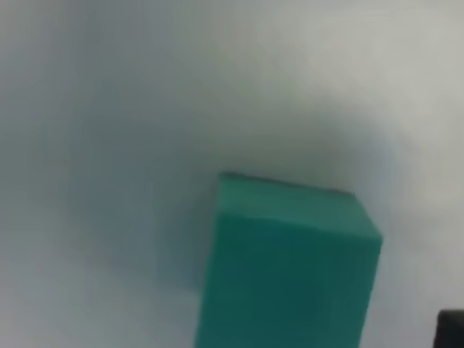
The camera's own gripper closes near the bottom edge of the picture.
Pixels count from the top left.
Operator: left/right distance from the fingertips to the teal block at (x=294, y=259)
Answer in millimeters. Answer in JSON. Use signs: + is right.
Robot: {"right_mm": 26}
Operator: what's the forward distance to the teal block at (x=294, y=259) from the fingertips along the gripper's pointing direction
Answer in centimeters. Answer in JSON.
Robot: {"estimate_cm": 4.8}
